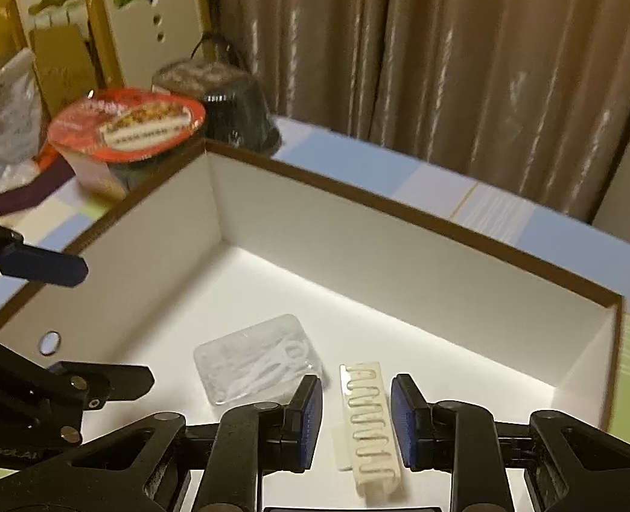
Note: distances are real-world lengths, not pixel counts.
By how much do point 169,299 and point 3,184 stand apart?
2.794 feet

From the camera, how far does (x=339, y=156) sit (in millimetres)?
548

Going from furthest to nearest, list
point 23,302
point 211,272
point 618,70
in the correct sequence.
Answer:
point 618,70
point 211,272
point 23,302

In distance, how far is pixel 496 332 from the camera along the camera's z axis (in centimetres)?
31.5

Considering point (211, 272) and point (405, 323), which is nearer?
point (405, 323)

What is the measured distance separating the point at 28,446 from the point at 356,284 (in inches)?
11.32

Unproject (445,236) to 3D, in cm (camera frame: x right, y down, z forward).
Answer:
(8.6, -1.3, 29.0)

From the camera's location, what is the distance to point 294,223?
0.363 m

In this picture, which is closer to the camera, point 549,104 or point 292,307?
point 292,307

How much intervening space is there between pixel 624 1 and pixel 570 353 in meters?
1.099

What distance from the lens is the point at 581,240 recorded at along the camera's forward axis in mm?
439

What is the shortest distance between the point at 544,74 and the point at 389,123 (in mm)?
556

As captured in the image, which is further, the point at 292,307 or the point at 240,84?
the point at 240,84

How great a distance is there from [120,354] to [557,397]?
35.6 centimetres

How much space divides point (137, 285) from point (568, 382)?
0.346 metres

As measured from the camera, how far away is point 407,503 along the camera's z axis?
0.865ft

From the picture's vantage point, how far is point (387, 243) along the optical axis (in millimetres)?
321

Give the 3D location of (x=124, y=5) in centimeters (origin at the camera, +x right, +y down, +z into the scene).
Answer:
(-48.0, -61.7, 91.7)

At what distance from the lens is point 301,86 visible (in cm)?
156.4

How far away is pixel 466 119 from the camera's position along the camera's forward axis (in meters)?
1.375

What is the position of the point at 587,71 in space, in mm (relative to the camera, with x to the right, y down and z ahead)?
(745, -529, 1017)

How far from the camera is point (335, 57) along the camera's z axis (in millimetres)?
1454

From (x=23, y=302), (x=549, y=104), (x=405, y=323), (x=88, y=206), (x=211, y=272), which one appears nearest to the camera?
(x=23, y=302)
